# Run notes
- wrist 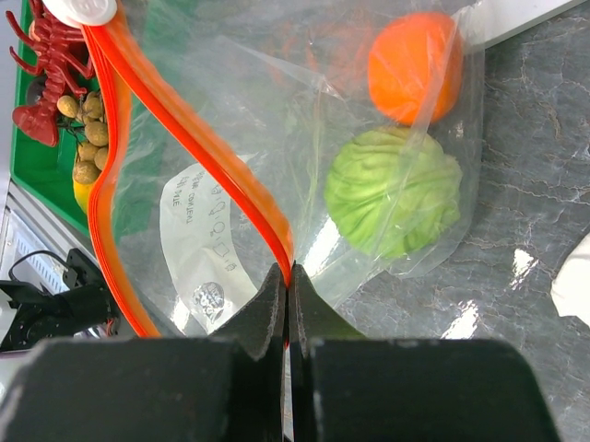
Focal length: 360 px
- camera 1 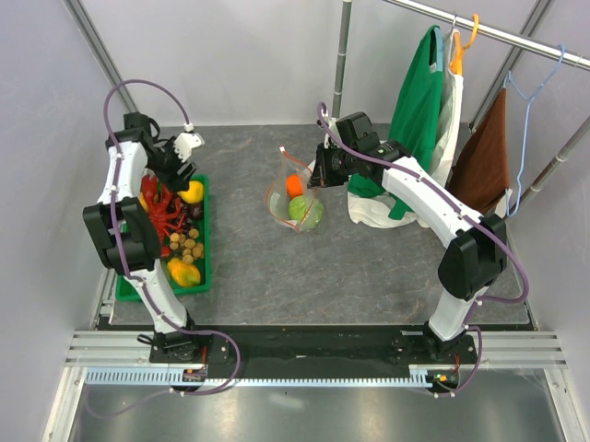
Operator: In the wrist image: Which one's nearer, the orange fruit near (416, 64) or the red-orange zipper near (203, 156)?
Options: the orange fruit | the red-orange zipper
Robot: the red-orange zipper
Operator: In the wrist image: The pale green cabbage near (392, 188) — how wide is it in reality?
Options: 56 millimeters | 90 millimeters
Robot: 90 millimeters
